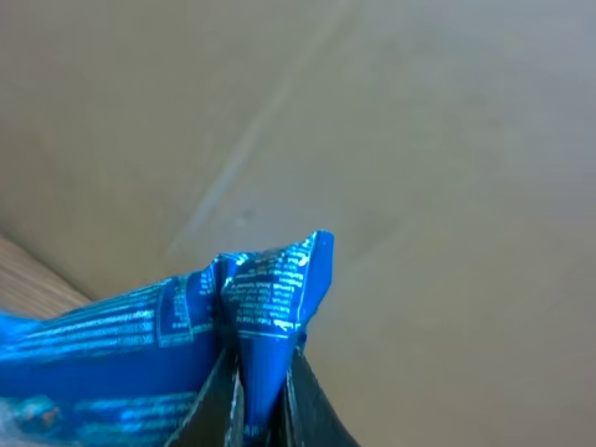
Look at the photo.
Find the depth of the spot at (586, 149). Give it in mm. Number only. 290
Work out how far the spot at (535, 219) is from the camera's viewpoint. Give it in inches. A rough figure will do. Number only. 13
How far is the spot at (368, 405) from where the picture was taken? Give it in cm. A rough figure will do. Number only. 46
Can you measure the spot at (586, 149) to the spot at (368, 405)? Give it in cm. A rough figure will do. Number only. 33
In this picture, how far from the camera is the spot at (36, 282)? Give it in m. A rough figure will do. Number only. 0.45
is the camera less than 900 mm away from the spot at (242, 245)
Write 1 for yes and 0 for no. 1
